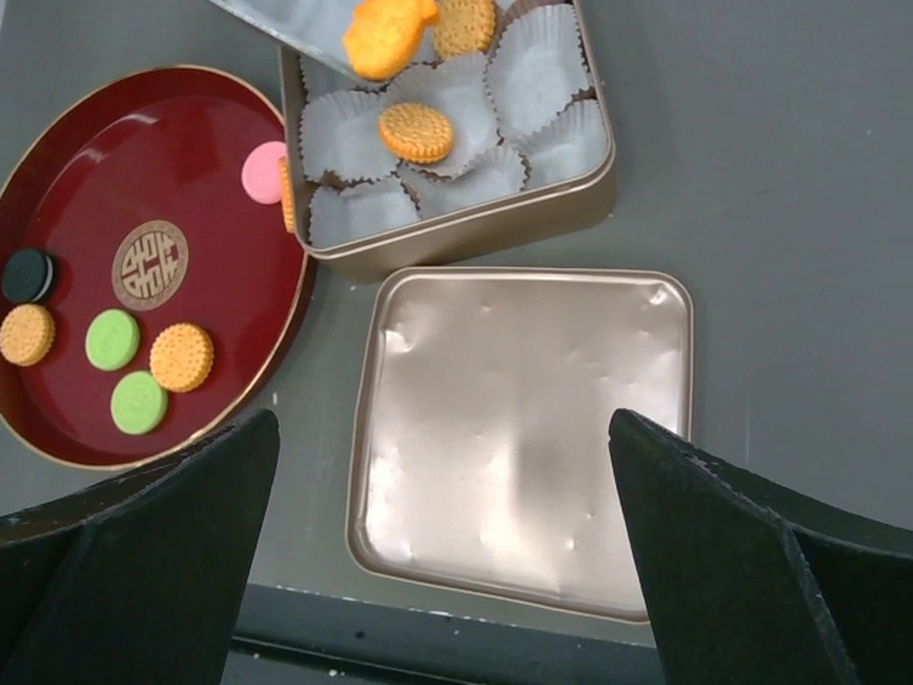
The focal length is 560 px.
If x increases rightward in the image, is the image x of the round orange cookie at pixel [181, 356] minus the image x of the orange fish-shaped cookie at pixel [381, 39] positive or negative? Answer: negative
Mirror the photo across its vertical centre line. From the orange fish-shaped cookie at pixel [381, 39], which way is the round orange cookie at pixel [181, 356] now, left or right? Answer: right
Someone facing the camera is told to glance toward the pink cookie at pixel [261, 181]. With 12 o'clock straight ahead, should they glance nearer 3 o'clock or 9 o'clock? Answer: 3 o'clock
